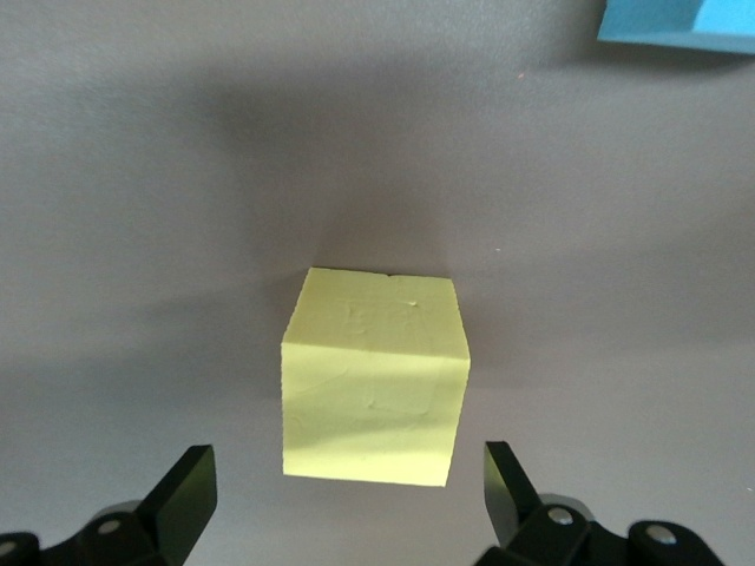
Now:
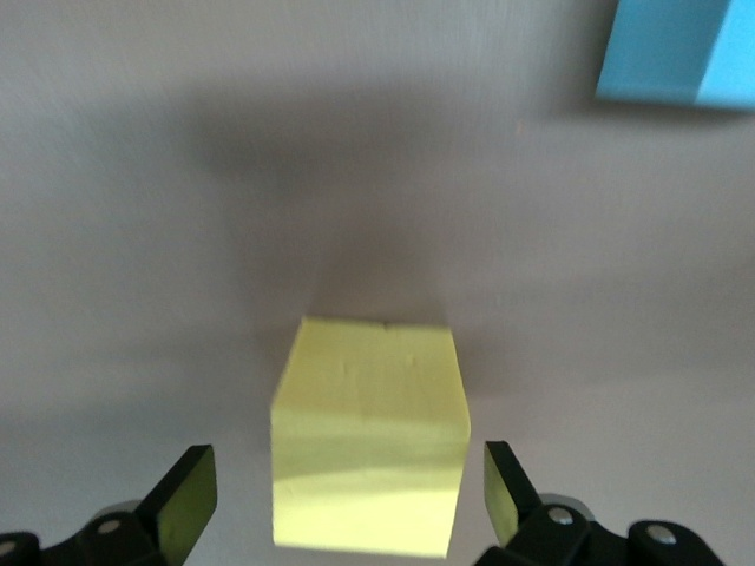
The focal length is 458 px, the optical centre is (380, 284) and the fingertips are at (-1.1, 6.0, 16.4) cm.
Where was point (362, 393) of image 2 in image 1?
[368, 331]
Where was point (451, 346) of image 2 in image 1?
[452, 291]
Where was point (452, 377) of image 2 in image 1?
[453, 317]
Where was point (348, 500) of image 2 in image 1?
[354, 431]
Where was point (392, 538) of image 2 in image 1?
[394, 469]
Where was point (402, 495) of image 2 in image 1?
[405, 427]
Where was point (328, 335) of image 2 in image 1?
[334, 282]
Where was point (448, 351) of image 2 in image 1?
[450, 295]
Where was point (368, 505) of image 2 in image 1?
[372, 436]
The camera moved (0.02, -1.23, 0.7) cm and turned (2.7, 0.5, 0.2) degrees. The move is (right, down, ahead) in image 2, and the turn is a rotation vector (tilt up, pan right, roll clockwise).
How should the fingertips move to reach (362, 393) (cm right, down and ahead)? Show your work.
In image 1: (368, 331)
Lens distortion: small
With the camera's turn undone = (368, 331) rotated by (-2.7, -0.5, -0.2) degrees = (364, 353)
Disparity in y = 353 - 393 = -40 px
Pixels from centre = 353 - 284 = 69 px
Depth = (focal length * move down - pixels from centre * move ahead) / disparity = (458 * (-1.23) - 69 * 0.7) / (-40) = (-563.34 - 48.3) / (-40) = -611.64 / (-40) = 15.3 cm
Right of the camera = (x - centre x) * depth / focal length = (362 - 380) * 15.3 / 458 = -0.6 cm
Down from the camera = (y - centre y) * depth / focal length = (393 - 284) * 15.3 / 458 = 3.6 cm
Offset = (right, down, depth) - fingertips = (-0.6, 3.6, 15.3) - (-1.1, 6.0, 16.4) = (0.5, -2.4, -1.1) cm
If I closed now, would that point be between the fingertips? no
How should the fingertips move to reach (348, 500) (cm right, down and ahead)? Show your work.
In image 1: (354, 431)
Lens distortion: small
With the camera's turn undone = (354, 431) rotated by (-2.7, -0.5, -0.2) degrees = (350, 455)
Disparity in y = 455 - 500 = -45 px
Pixels from centre = 455 - 284 = 171 px
Depth = (focal length * move down - pixels from centre * move ahead) / disparity = (458 * (-1.23) - 171 * 0.7) / (-45) = (-563.34 - 119.7) / (-45) = -683.04 / (-45) = 15.2 cm
Right of the camera = (x - centre x) * depth / focal length = (348 - 380) * 15.2 / 458 = -1.1 cm
Down from the camera = (y - centre y) * depth / focal length = (500 - 284) * 15.2 / 458 = 7.2 cm
Offset = (right, down, depth) - fingertips = (-1.1, 7.2, 15.2) - (-1.1, 6.0, 16.4) = (0.0, 1.2, -1.2) cm
If I closed now, would that point be between the fingertips? maybe
